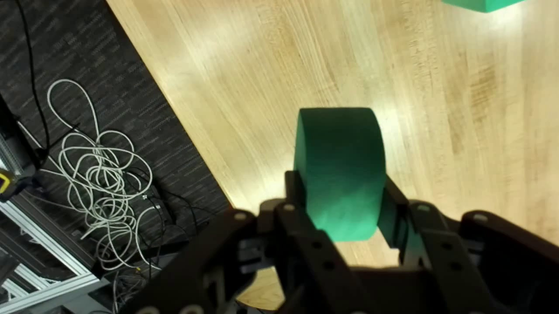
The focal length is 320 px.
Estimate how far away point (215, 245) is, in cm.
10.0
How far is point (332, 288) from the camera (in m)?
0.076
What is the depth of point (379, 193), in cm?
14.8
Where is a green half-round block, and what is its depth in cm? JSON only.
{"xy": [340, 166], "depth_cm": 14.4}
